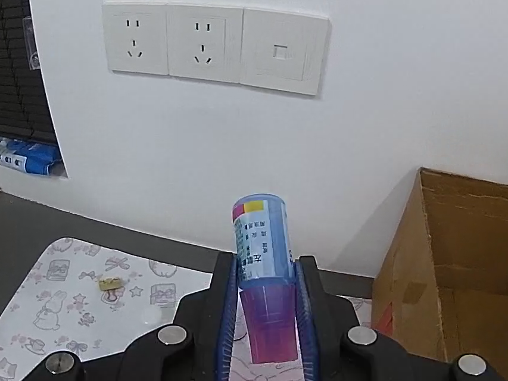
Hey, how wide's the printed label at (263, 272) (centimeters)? 1.3 centimeters
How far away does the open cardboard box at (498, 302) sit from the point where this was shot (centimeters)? 47.4 centimeters
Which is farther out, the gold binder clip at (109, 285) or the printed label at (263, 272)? The gold binder clip
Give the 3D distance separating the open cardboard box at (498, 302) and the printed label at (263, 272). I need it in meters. 0.556 meters
